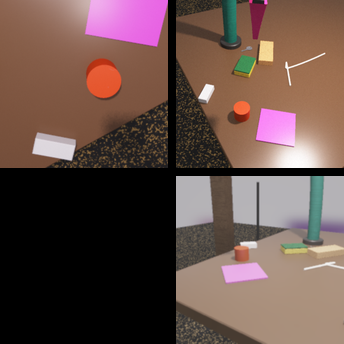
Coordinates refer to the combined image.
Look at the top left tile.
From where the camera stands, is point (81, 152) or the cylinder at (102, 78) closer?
The cylinder at (102, 78).
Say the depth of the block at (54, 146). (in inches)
15.5 inches.
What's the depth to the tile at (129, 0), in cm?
34.2 centimeters.
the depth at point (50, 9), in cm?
34.9 centimeters.
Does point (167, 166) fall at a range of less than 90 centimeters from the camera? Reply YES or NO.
NO.
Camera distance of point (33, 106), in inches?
15.5 inches.
